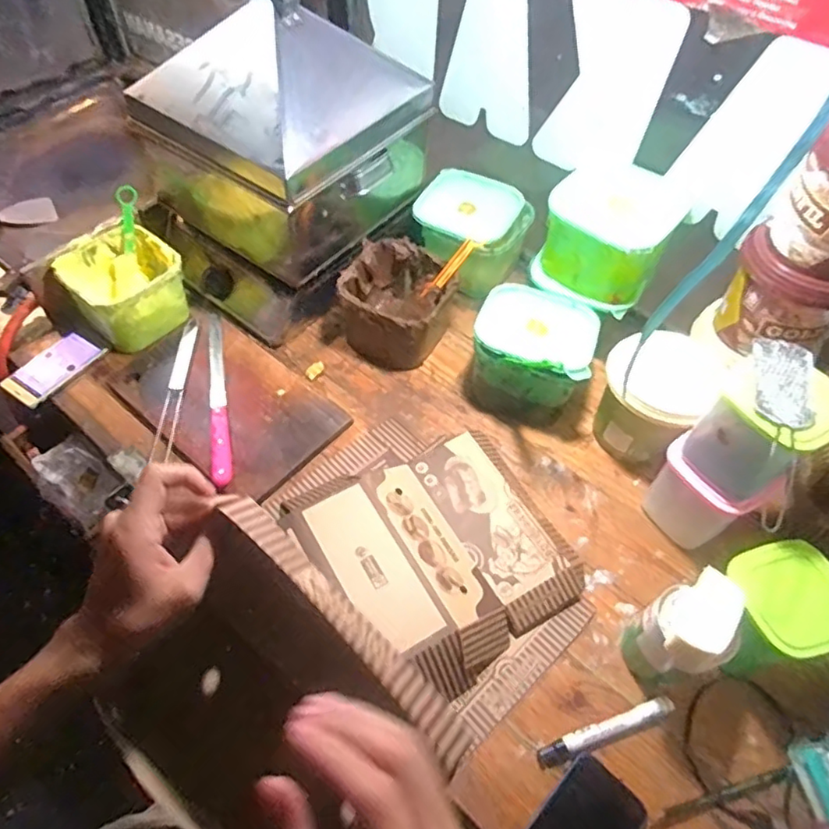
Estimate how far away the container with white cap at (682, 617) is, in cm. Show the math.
Edges: (624, 664), (744, 597)
Actual size across the view ≈ 13.3 cm
Size in pixels = √((744 − 624)² + (664 − 597)²) = 137 px
Focal length ≈ 590 px
Distance from the camera = focal length × actual size ÷ size in pixels = 590 × 13.3 ÷ 137 = 57.3 cm
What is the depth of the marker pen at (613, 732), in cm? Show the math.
Edges: (537, 762), (673, 704)
Actual size across the view ≈ 14.5 cm
Size in pixels = √((673 − 537)² + (762 − 704)²) = 148 px
Distance from the camera = focal length × actual size ÷ size in pixels = 590 × 14.5 ÷ 148 = 57.8 cm
